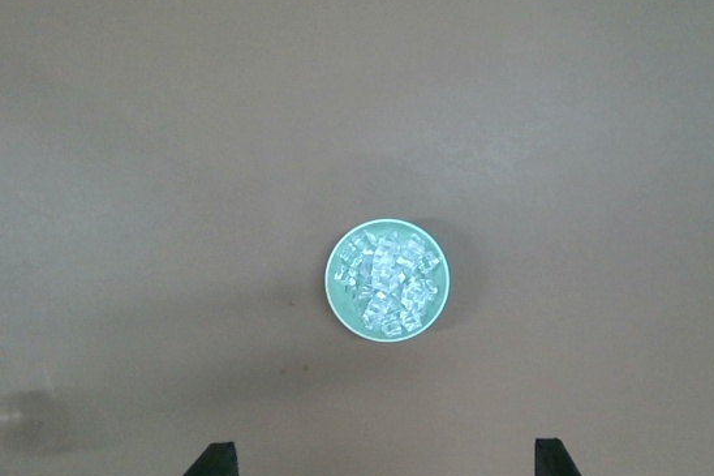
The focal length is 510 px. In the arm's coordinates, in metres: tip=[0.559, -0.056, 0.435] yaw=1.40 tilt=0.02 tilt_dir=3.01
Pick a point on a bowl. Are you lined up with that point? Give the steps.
Bowl: pixel (334, 299)
Going straight down, the gripper lands at: (407, 285)
Offset right in the image ≈ -0.080 m
Offset up in the image ≈ -0.013 m
Image right, in the arm's axes = (cos(yaw), sin(yaw)) = (cos(1.40), sin(1.40)) = (0.170, 0.985)
Image up, in the arm's axes = (-sin(yaw), cos(yaw)) = (-0.985, 0.170)
Move = offset right × image right + offset up × image up = -0.080 × (0.170, 0.985) + (-0.013) × (-0.985, 0.170) = (-0.001, -0.081) m
New position = tip + move = (0.559, -0.056) + (-0.001, -0.081) = (0.558, -0.137) m
Length of the move = √((-0.001)² + (-0.081)²) = 0.081 m
Lined up (within 0.02 m)? 0.081 ≥ 0.02, so no
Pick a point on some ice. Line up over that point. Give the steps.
Ice: pixel (388, 277)
Going straight down, the gripper lands at: (407, 285)
Offset right in the image ≈ -0.020 m
Offset up in the image ≈ 0.010 m
Image right, in the arm's axes = (cos(yaw), sin(yaw)) = (cos(1.40), sin(1.40)) = (0.170, 0.985)
Image up, in the arm's axes = (-sin(yaw), cos(yaw)) = (-0.985, 0.170)
Move = offset right × image right + offset up × image up = -0.020 × (0.170, 0.985) + 0.010 × (-0.985, 0.170) = (-0.013, -0.018) m
New position = tip + move = (0.559, -0.056) + (-0.013, -0.018) = (0.546, -0.074) m
Length of the move = √((-0.013)² + (-0.018)²) = 0.022 m
Lined up before moving (within 0.02 m)? 0.022 ≥ 0.02, so no
